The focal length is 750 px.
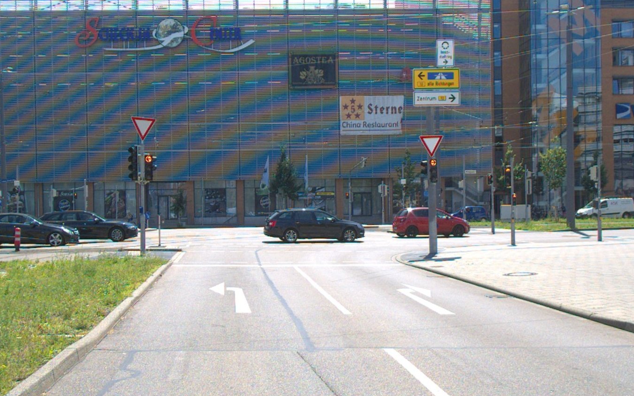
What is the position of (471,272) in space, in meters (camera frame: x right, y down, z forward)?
(3.75, 1.74, 18.49)

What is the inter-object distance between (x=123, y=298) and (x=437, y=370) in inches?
264

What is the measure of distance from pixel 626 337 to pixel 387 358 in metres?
3.51

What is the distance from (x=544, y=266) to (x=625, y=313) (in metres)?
7.83

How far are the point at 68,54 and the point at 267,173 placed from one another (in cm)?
2440

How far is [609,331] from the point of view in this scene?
10.3 m

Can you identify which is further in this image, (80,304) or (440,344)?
(80,304)

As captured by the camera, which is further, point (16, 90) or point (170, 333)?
point (16, 90)

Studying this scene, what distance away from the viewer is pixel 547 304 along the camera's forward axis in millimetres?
13131

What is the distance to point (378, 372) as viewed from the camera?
24.2 ft

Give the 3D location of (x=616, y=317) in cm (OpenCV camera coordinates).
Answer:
(427, 164, 1096)

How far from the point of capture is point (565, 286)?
15.2m

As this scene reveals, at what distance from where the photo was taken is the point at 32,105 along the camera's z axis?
259ft

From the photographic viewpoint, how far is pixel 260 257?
24983 millimetres

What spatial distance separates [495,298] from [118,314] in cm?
702

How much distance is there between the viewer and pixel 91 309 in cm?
1063

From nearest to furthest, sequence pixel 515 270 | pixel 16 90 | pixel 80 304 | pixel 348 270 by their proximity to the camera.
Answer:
pixel 80 304 → pixel 515 270 → pixel 348 270 → pixel 16 90

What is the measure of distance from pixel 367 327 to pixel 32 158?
75.2 m

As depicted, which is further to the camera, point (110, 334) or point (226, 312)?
point (226, 312)

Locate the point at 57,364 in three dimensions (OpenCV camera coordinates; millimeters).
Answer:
(-2427, 1489, 6949)

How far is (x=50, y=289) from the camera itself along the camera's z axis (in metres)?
13.4

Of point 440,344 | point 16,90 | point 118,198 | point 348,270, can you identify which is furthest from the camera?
point 16,90

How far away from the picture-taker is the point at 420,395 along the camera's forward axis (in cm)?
642
